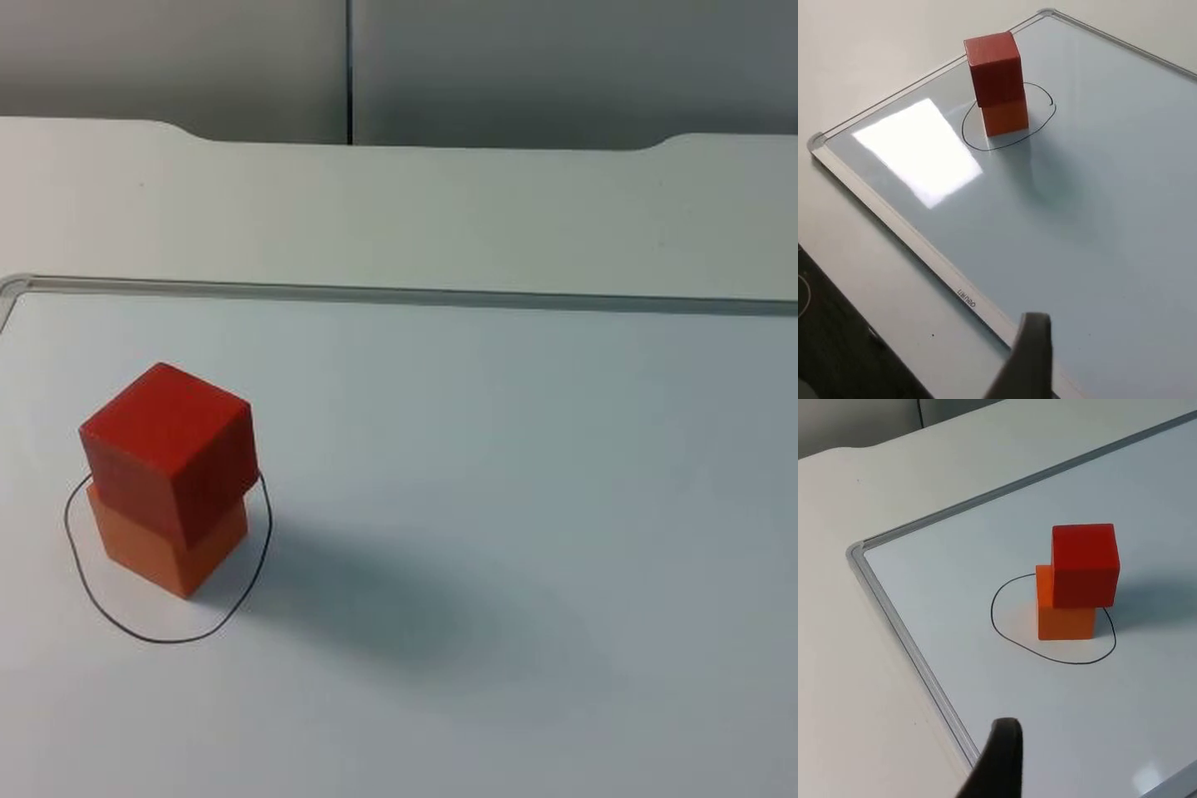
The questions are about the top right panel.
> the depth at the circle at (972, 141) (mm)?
565
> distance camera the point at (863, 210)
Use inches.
20.2
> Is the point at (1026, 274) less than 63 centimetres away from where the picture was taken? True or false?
true
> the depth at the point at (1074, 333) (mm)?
395
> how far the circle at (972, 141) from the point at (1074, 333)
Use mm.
256
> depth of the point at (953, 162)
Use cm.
54.6
